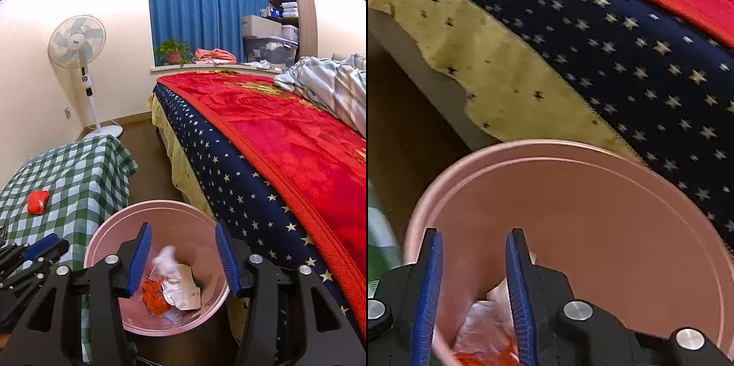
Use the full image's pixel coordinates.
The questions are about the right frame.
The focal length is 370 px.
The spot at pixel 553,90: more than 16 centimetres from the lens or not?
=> Yes.
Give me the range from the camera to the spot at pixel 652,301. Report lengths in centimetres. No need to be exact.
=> The depth is 35 centimetres.
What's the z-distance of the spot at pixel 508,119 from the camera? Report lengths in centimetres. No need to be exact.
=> Depth: 46 centimetres.
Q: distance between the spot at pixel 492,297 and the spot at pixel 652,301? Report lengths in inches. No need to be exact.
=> Approximately 7 inches.
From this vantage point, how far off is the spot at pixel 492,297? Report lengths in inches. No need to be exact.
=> Its depth is about 17 inches.
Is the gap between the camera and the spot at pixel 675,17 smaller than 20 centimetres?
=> No.
